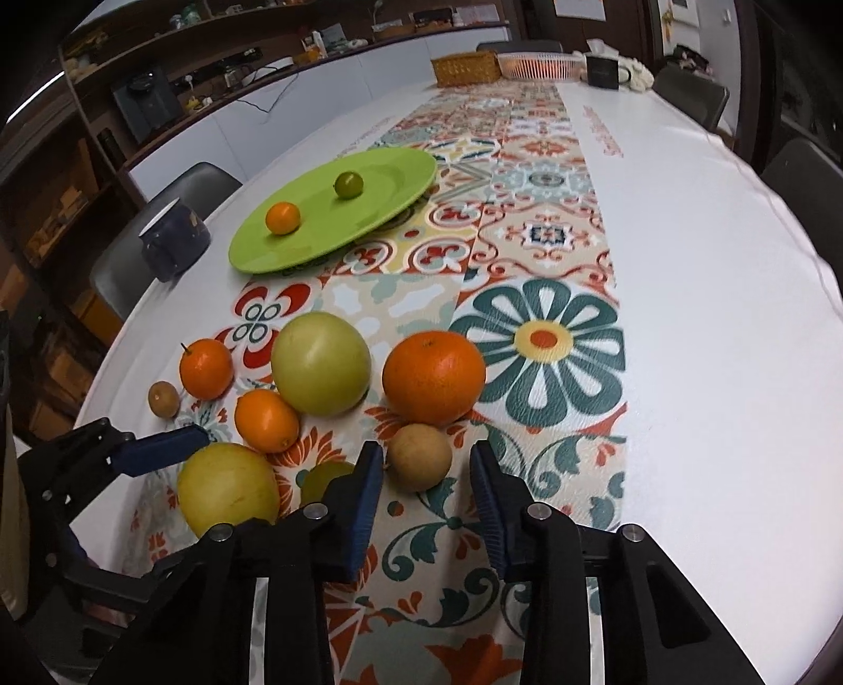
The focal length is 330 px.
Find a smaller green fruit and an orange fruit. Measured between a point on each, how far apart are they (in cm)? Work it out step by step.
Smaller green fruit: at (349, 184), depth ~ 26.7 cm
Orange fruit: at (434, 372), depth ~ 11.9 cm
Gap across the image ~ 18.7 cm
Depth gap = 26.7 - 11.9 = 14.8 cm
Distance = sqrt(gap across the image**2 + depth gap**2) = sqrt(18.7**2 + 14.8**2) = 23.8 cm
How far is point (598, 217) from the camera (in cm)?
19.8
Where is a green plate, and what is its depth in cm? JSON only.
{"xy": [396, 174], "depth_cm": 28.1}
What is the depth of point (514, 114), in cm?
38.0
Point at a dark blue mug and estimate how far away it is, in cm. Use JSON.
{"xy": [177, 236], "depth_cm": 29.8}
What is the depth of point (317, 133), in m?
0.601
